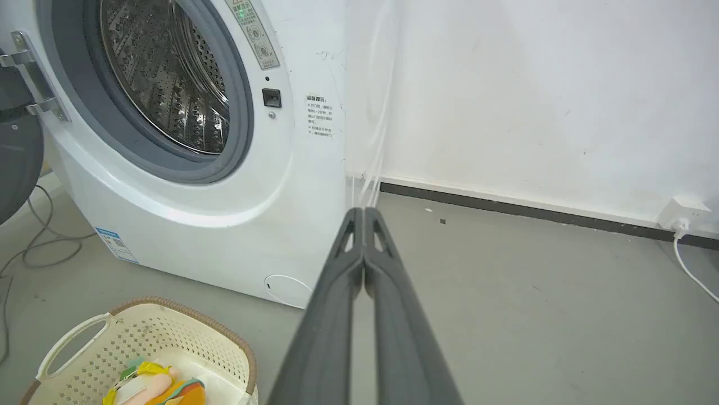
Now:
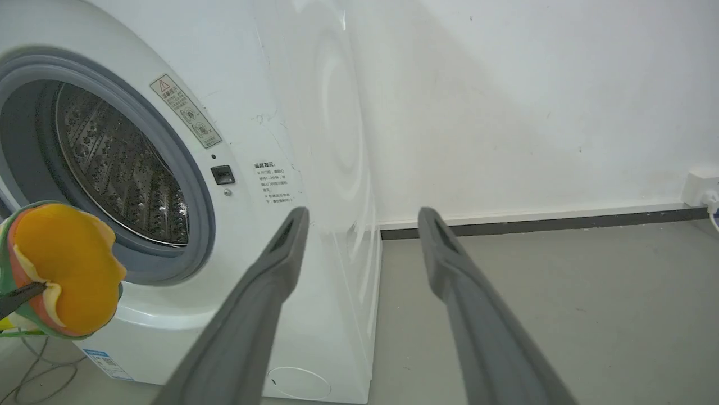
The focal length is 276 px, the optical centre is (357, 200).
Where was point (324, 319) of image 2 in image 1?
[328, 243]
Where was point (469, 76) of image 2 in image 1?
[507, 52]
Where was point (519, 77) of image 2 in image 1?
[554, 67]
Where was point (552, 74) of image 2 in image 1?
[585, 72]
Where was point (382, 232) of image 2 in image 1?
[381, 184]
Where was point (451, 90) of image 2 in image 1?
[486, 63]
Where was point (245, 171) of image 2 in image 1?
[297, 100]
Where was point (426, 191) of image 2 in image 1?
[433, 155]
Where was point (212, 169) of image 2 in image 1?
[263, 90]
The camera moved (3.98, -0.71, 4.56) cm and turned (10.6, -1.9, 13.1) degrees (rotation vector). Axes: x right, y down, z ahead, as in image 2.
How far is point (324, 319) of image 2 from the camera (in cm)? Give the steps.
Same point in image 1: (328, 243)
Lens distortion: small
Corrected for the turn = (328, 243) rotated by (-10.6, 1.9, -13.1) degrees = (353, 302)
Shift in x = 353 - 324 = 29 px
Pixels from centre = 353 - 357 = -4 px
Depth = (focal length * move right - pixels from centre * move ahead) / shift = (276 * 3.98 - (-4) * 4.56) / 29 = (1098.48 - (-18.24)) / 29 = 1116.72 / 29 = 38.5 cm
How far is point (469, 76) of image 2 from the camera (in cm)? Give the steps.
Same point in image 1: (507, 52)
Lens distortion: small
Corrected for the turn = (507, 52) rotated by (-10.6, 1.9, -13.1) degrees = (476, 82)
Shift in x = 476 - 469 = 7 px, too small to triangulate
Estimated depth: about 67.2 cm
